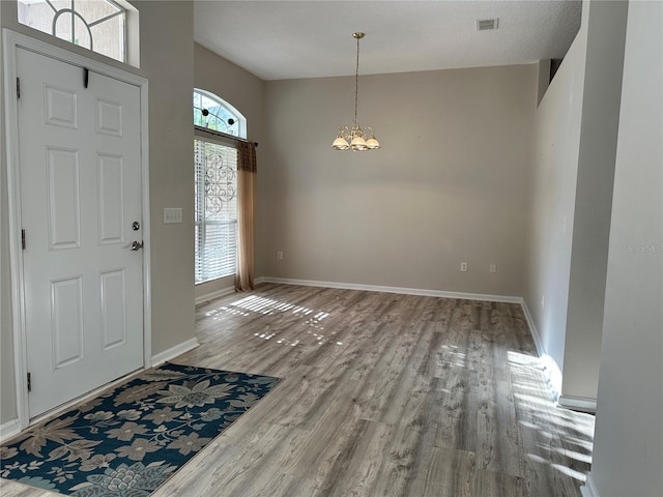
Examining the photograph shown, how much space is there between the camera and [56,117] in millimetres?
2580

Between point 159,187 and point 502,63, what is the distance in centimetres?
458

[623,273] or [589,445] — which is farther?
[589,445]

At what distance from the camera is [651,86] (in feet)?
5.12

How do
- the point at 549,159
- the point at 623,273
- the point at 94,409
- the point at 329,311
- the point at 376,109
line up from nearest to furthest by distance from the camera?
the point at 623,273
the point at 94,409
the point at 549,159
the point at 329,311
the point at 376,109

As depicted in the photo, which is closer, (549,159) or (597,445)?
(597,445)

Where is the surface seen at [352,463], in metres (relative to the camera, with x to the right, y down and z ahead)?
(0.11, 1.07, 2.21)

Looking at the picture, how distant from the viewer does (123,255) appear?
3.13 meters

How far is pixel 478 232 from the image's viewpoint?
19.8 ft

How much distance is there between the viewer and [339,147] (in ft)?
16.3

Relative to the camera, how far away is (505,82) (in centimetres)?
573

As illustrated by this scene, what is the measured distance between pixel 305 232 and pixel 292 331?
8.75 feet

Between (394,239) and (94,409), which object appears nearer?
(94,409)

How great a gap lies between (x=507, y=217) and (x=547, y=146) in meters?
1.76

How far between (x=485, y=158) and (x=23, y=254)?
5.26 m

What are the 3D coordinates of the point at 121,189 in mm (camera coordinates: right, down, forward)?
(-1455, -406, 3066)

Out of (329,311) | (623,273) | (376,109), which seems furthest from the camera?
(376,109)

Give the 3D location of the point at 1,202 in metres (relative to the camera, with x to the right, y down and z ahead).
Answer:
(-1.72, -0.24, 2.31)

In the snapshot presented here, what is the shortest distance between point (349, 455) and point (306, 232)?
15.7 feet

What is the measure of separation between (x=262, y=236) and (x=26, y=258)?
4587mm

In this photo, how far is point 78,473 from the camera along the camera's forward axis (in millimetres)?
2088

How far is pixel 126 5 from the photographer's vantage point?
3.01 m

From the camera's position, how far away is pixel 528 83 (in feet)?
18.5
